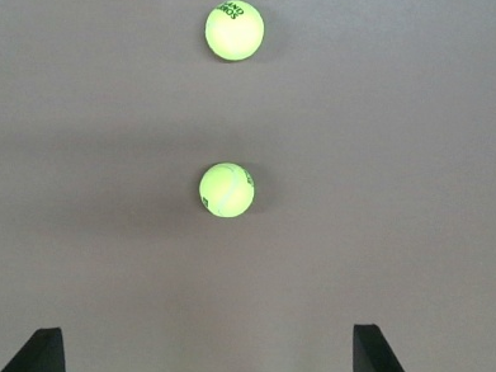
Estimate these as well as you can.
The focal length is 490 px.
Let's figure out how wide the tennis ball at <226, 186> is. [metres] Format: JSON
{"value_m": 0.07}

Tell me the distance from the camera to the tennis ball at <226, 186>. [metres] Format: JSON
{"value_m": 0.59}

